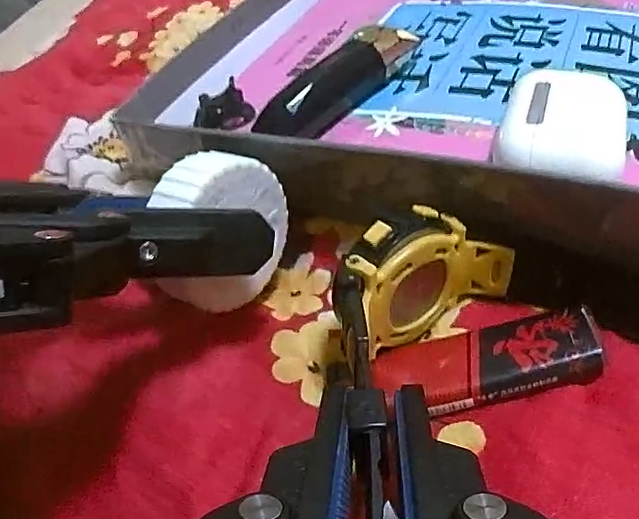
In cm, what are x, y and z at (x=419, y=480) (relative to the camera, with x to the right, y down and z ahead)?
(1.6, 3.7, 8.6)

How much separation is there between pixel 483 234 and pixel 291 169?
70 mm

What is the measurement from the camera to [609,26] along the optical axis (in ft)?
0.74

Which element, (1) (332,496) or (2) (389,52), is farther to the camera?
(2) (389,52)

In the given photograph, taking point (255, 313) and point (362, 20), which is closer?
point (255, 313)

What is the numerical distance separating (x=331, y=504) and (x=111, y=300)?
15.6cm

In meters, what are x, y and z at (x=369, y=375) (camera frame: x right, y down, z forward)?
(0.011, 0.027, 0.126)

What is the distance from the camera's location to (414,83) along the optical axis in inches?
9.28

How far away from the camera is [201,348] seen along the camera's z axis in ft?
0.59

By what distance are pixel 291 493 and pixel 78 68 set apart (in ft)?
1.31

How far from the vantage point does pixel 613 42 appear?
21.7cm

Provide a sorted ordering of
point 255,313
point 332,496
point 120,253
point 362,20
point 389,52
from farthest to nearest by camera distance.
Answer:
point 362,20
point 389,52
point 255,313
point 120,253
point 332,496

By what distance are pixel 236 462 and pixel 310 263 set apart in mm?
76

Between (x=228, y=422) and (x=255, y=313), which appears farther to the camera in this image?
(x=255, y=313)

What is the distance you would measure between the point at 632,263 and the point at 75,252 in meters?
0.14

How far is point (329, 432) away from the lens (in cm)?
9.9

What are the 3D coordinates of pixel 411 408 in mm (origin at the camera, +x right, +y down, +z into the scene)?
(18, 30, 107)

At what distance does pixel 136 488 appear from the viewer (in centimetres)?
15.0

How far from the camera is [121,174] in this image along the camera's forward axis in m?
0.27

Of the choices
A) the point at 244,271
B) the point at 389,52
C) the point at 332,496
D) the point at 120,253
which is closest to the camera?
the point at 332,496

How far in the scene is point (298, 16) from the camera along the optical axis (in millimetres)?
322

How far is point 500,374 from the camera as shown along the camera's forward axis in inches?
5.44

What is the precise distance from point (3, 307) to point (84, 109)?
0.894ft
